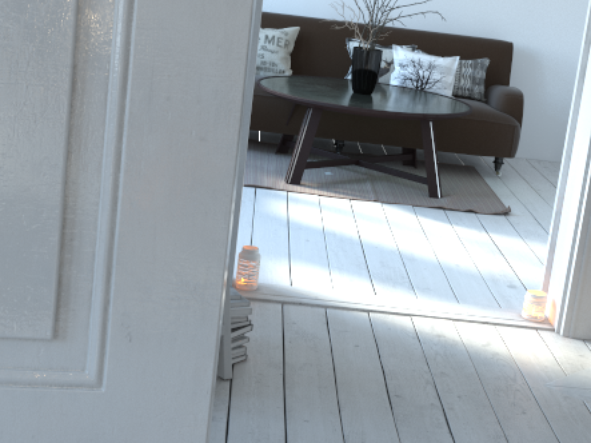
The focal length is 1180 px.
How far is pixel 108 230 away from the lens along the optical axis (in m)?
1.29

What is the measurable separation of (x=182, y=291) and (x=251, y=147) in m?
6.34

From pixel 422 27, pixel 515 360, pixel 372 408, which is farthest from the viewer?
pixel 422 27

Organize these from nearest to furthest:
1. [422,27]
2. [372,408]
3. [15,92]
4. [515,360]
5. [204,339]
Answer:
[15,92] < [204,339] < [372,408] < [515,360] < [422,27]

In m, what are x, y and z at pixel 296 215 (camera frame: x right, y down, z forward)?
(0.01, -0.03, 6.03)

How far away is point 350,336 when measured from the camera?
430 centimetres

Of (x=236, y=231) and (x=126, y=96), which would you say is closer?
(x=126, y=96)

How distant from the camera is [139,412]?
4.43 feet

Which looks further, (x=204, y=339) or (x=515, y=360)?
(x=515, y=360)

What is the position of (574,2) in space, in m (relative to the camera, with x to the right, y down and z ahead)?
(1.96, -1.54, 8.27)

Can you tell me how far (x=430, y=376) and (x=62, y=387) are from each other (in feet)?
9.13

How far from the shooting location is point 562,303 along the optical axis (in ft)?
15.1

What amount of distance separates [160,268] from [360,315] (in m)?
3.29

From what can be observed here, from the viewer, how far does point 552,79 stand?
8398mm

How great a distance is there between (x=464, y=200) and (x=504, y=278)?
5.12 ft

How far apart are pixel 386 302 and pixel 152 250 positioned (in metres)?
3.46

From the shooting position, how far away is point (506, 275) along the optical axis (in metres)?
5.37

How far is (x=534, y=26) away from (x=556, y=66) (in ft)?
1.09

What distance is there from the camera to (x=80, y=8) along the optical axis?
1.23 meters

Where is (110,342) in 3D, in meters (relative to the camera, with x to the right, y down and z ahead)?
(-0.21, 0.13, 1.32)

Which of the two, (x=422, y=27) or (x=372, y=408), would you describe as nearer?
(x=372, y=408)

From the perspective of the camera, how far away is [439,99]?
23.9 ft

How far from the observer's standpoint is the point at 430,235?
5945 millimetres
